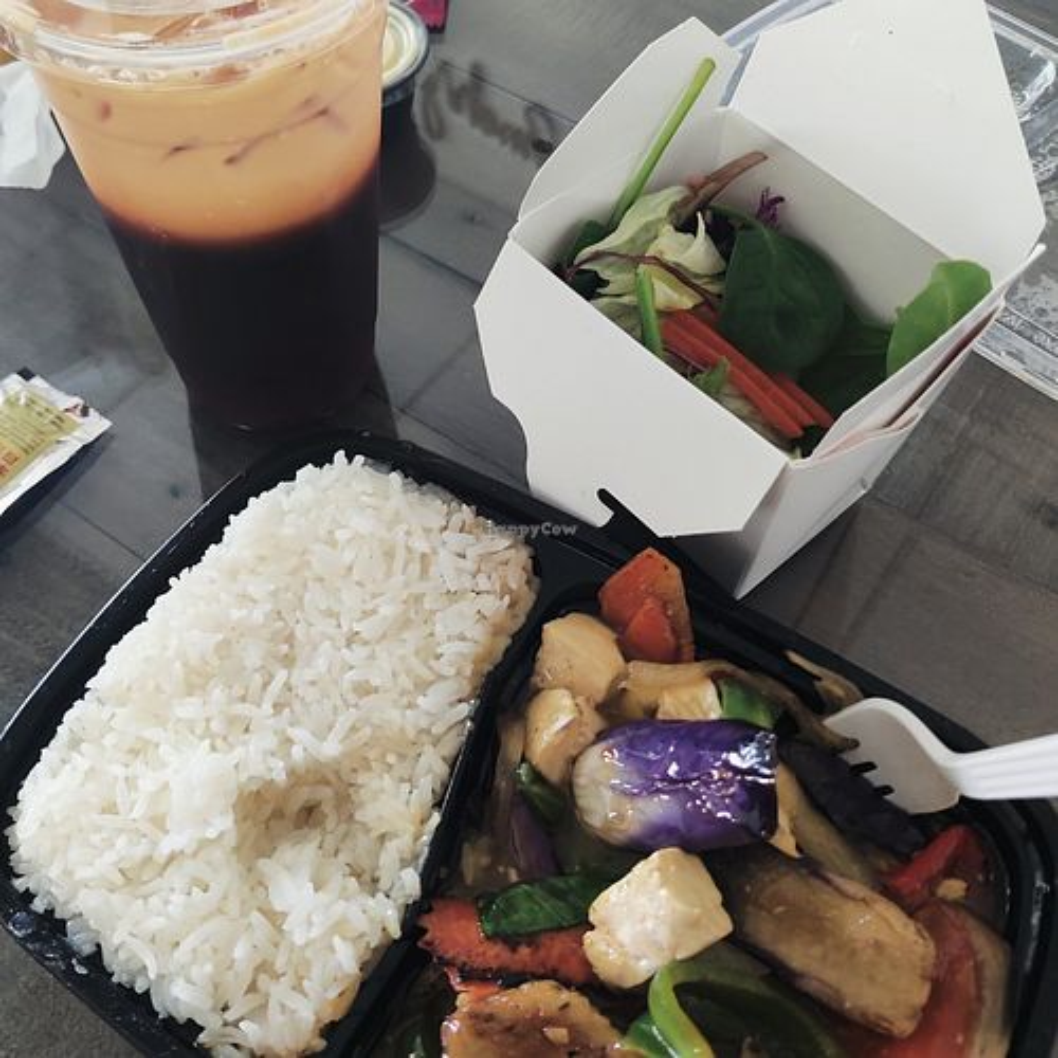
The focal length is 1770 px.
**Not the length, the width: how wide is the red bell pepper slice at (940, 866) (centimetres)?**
1.6 cm

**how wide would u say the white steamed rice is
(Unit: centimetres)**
10.3 cm

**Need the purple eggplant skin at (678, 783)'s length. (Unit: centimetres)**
5.2 cm

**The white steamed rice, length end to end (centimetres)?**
16.1 cm

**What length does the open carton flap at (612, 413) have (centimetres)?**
10.0 cm

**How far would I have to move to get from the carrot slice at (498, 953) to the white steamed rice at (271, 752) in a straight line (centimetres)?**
8.4 cm

